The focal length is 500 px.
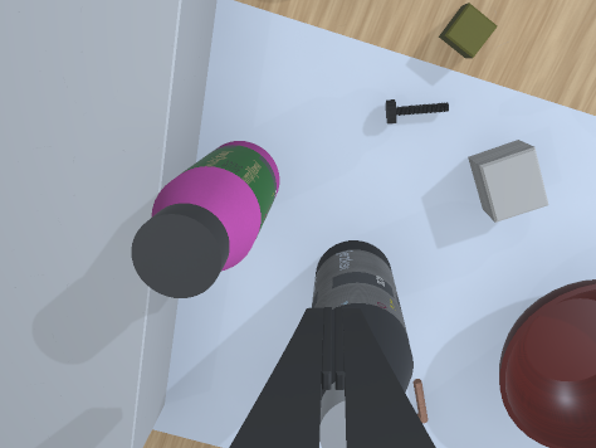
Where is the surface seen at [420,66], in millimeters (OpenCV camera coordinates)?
(62, -80, 251)

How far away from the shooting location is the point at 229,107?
0.27m

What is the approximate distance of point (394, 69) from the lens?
253 millimetres

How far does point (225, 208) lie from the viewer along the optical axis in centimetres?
18.4

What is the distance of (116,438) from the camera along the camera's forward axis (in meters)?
0.27

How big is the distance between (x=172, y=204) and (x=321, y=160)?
4.33 inches

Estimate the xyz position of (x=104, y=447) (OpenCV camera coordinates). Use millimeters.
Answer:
(-101, 117, 269)

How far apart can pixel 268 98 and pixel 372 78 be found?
0.180ft

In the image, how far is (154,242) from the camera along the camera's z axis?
167 mm

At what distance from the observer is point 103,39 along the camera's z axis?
205 millimetres

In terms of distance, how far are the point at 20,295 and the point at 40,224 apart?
3.9cm

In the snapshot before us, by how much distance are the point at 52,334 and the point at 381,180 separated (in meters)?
0.18

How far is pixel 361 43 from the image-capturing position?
25.0cm

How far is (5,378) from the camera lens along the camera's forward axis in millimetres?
260
